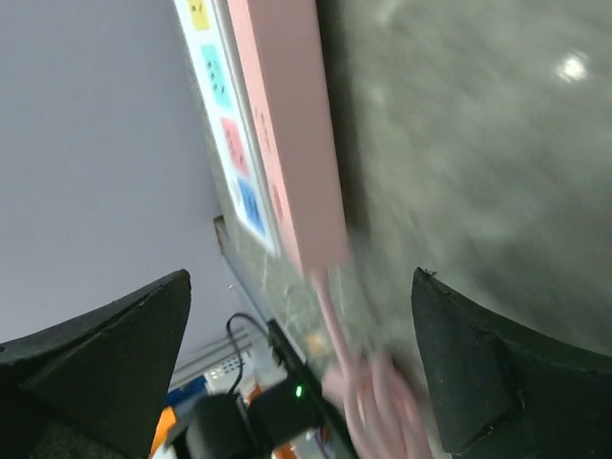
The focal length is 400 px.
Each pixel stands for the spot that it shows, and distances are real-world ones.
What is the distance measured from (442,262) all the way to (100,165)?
1.486 ft

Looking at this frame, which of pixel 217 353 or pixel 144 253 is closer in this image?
pixel 144 253

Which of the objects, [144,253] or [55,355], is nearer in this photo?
[55,355]

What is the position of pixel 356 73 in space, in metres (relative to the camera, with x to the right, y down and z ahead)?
(0.020, -0.062, 0.158)

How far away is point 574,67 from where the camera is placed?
87mm

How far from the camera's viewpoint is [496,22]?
99 millimetres

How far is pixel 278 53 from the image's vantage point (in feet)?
0.507

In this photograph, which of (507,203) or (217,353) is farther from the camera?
(217,353)

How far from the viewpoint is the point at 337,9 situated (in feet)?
0.501

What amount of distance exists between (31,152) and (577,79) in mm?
504

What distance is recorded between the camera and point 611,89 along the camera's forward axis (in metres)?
0.082

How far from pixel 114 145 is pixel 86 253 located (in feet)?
0.545

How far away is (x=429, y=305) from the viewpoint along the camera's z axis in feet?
0.403

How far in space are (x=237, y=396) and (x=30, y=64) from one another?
0.397m

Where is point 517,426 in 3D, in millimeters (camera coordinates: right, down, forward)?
(37, 35, 69)

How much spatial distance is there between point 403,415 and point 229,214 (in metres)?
0.355

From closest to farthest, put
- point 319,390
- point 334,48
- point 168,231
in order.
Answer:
point 334,48 → point 319,390 → point 168,231

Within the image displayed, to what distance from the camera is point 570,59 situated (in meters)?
0.087

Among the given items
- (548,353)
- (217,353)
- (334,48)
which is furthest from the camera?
(217,353)

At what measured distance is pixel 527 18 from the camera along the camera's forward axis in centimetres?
9.2

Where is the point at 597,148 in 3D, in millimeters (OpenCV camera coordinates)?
(67, -19, 89)

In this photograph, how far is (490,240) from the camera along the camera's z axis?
0.426ft
